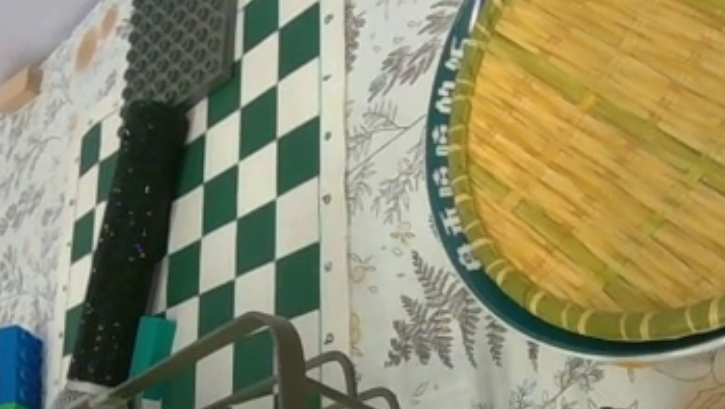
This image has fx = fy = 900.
Which one is closer up, pixel column 320, row 144 or pixel column 665, row 395? Reply in plain English.
Checking pixel column 320, row 144 against pixel column 665, row 395, the one with less depth is pixel column 665, row 395.

Depth of pixel column 30, row 75 from the viewer, in m? No need to be exact. Reply in plain English.
Pixel column 30, row 75 sits 0.84 metres from the camera.

Need depth of pixel column 389, row 221 from the camera. (in m) No need to be exact. Reply in plain English.
The depth at pixel column 389, row 221 is 0.43 metres.

Of pixel column 482, row 343 and pixel column 674, row 387, which has the smaller depth? Reply in plain English.
Comparing how far pixel column 482, row 343 and pixel column 674, row 387 are from the camera, the nearer is pixel column 674, row 387.

how far away is pixel column 115, row 374 from the camera in this shot
(in m) No need to be exact. Reply in plain English.
Pixel column 115, row 374 has a depth from the camera of 0.54 metres.

How far is it from pixel column 389, row 221 over to pixel column 115, row 374, in m? No need to be exact. Reply in plain English.
Taking depth into account, pixel column 389, row 221 and pixel column 115, row 374 are 0.22 metres apart.

